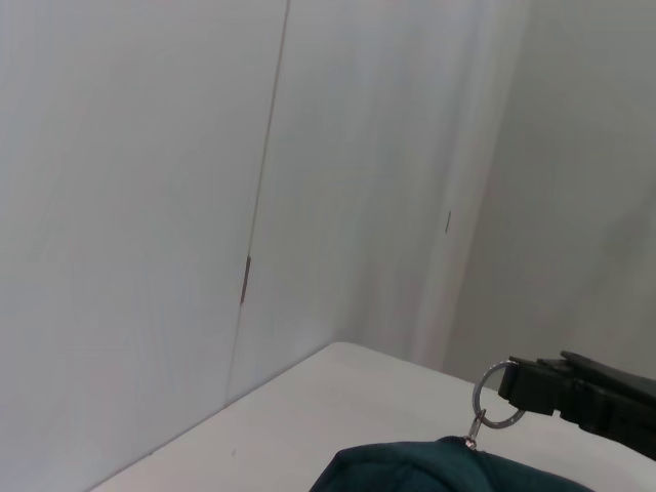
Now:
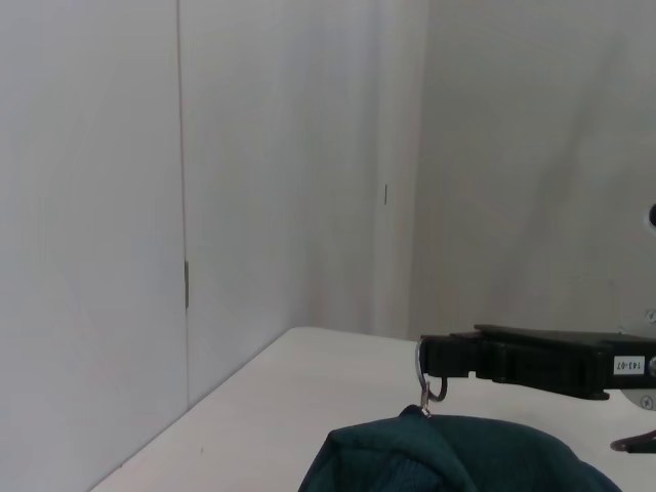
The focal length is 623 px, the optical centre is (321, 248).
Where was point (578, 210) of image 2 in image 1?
[644, 271]
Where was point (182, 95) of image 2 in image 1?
[275, 89]
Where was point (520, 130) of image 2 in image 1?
[595, 179]
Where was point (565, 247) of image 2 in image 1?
[624, 307]
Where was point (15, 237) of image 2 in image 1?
[94, 203]
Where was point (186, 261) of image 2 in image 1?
[248, 257]
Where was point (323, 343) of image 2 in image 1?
[366, 363]
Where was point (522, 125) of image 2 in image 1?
[598, 174]
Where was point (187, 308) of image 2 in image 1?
[241, 303]
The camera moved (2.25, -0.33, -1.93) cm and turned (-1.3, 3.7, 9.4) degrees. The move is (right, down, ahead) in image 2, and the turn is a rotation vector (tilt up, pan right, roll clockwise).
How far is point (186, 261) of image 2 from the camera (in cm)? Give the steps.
In image 1: (248, 257)
Lens distortion: small
Corrected for the turn = (248, 257) rotated by (1.3, -3.7, -9.4) degrees = (208, 258)
Shift in x = 208 - 186 = 22 px
Pixels from centre = 208 - 321 = -113 px
Depth = (focal length × move right - pixels from centre × move ahead) / shift = (623 × 2.25 - (-113) × (-1.93)) / 22 = (1401.75 - 218.09) / 22 = 1183.66 / 22 = 53.8 cm
